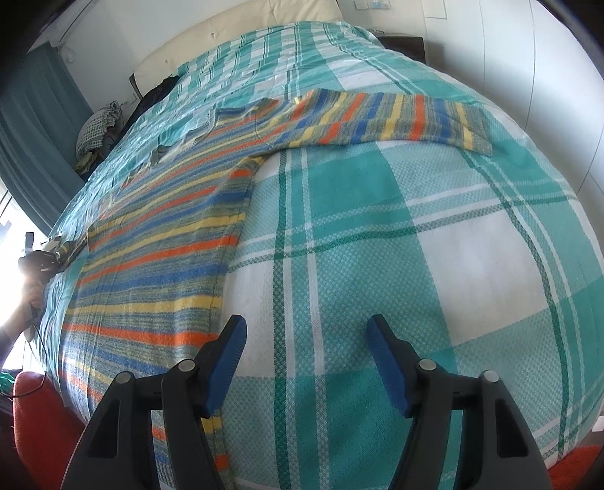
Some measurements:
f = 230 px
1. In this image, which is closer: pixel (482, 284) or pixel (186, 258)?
pixel (482, 284)
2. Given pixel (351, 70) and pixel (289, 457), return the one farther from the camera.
pixel (351, 70)
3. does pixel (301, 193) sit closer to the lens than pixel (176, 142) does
yes
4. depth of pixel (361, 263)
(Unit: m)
0.138
